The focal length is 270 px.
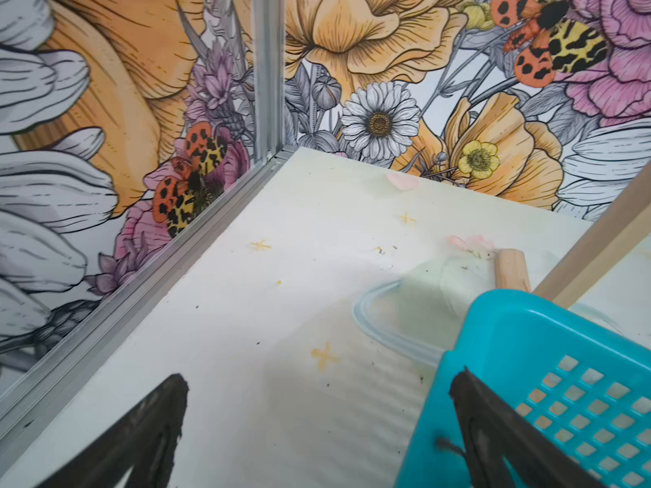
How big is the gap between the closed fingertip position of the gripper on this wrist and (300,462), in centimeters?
12.1

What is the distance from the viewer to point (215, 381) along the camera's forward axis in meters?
0.214

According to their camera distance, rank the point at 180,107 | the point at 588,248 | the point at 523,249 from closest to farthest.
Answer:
1. the point at 588,248
2. the point at 180,107
3. the point at 523,249

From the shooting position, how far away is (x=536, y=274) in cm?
33.3

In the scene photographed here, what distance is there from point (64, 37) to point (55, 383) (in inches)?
9.61

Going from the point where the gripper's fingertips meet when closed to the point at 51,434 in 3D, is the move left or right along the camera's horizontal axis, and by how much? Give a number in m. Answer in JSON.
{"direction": "left", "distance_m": 0.187}

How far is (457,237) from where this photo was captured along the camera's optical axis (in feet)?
1.198

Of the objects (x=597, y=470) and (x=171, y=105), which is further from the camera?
(x=171, y=105)

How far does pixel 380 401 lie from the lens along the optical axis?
0.211 m

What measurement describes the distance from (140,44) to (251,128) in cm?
19.4

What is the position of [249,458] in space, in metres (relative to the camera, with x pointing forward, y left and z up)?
(0.181, 0.050, -0.130)

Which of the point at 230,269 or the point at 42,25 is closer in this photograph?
the point at 42,25

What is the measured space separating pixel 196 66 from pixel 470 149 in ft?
1.281

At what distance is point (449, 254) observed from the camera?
340 millimetres

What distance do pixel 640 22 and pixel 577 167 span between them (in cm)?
16.1

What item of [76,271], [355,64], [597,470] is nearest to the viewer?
[597,470]

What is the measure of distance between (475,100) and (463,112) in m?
0.020

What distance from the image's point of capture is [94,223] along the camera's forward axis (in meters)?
0.230

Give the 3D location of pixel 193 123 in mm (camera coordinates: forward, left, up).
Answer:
(306, 149, 129)

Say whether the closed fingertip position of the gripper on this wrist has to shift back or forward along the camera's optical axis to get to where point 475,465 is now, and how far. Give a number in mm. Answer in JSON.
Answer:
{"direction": "back", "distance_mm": 29}

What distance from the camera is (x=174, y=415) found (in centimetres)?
8.6

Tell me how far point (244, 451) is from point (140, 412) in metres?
0.141

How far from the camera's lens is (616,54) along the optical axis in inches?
12.40

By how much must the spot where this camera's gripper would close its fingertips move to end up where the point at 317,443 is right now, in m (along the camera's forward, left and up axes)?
(0.093, 0.005, -0.079)

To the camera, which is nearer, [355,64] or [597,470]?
[597,470]

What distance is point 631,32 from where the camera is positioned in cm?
30.1

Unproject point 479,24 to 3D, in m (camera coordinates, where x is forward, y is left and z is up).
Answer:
(0.333, -0.192, 0.256)
